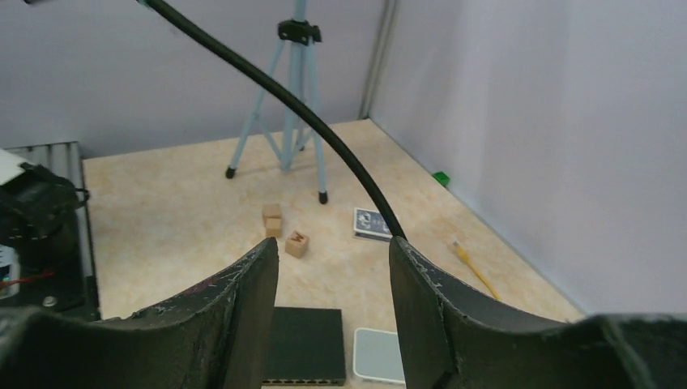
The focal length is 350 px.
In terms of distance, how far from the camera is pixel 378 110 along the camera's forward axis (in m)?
1.035

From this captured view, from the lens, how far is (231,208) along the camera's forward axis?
66.0 cm

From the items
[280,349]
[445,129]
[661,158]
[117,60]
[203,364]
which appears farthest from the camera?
[445,129]

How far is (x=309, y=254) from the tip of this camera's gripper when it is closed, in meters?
0.474

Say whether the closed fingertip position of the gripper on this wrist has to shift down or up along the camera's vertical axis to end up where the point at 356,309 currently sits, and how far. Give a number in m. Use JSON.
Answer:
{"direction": "down", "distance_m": 0.156}

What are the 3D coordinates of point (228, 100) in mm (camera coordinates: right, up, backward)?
(-273, 228, -824)

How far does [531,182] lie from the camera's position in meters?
0.689

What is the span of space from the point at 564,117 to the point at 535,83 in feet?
0.266

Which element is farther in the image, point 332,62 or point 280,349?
point 332,62

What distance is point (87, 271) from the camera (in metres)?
0.508

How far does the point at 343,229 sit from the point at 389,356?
0.256 metres

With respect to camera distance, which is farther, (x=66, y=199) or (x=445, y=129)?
(x=445, y=129)

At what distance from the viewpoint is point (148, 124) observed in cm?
76.7

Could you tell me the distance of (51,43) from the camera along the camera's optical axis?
1.942 ft

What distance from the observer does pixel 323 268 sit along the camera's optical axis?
0.596 m

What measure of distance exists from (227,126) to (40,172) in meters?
0.463

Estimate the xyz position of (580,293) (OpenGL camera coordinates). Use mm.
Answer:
(447, -182, -654)

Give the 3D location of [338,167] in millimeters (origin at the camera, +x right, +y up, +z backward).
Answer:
(-13, 69, -820)

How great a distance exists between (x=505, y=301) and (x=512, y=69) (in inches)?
17.17

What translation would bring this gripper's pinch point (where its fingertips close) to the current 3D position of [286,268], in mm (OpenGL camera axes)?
(-91, -98, -433)

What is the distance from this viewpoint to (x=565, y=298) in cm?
66.6

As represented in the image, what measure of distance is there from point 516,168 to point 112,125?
2.769ft

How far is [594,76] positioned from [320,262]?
0.542 meters

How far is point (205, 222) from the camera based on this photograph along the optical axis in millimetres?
624

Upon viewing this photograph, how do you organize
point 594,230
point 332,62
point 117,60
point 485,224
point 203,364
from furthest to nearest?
point 332,62 > point 485,224 > point 117,60 > point 594,230 > point 203,364

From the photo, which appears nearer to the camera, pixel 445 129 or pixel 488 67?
pixel 488 67

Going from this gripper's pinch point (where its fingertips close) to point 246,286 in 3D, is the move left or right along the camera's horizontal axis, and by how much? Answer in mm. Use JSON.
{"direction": "left", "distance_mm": 22}
